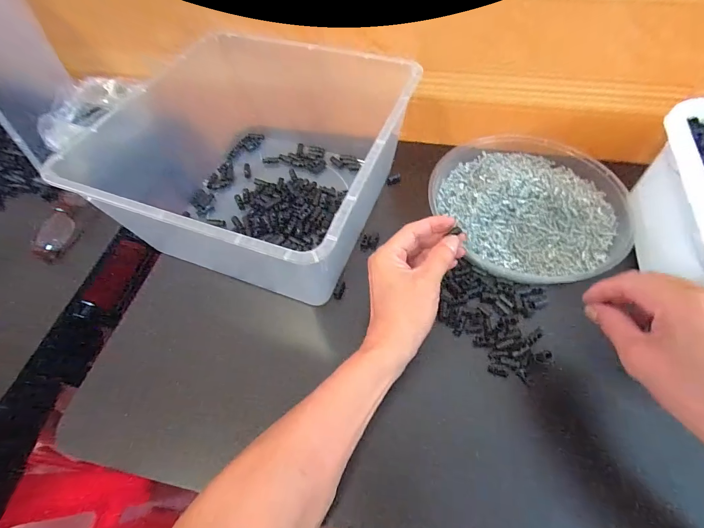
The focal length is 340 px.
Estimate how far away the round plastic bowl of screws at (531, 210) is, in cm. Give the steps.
Opposite edges: (431, 210), (630, 210)
Actual size ≈ 24.8 cm
Size in pixels = 630 − 431 = 199 px
Distance = focal length × actual size / size in pixels = 340 × 24.8 / 199 = 42.4 cm
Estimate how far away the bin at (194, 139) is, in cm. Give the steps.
Opposite edges: (47, 160), (347, 263)
Actual size ≈ 38.9 cm
Size in pixels = √((347 − 47)² + (263 − 160)²) = 317 px
Distance = focal length × actual size / size in pixels = 340 × 38.9 / 317 = 41.7 cm
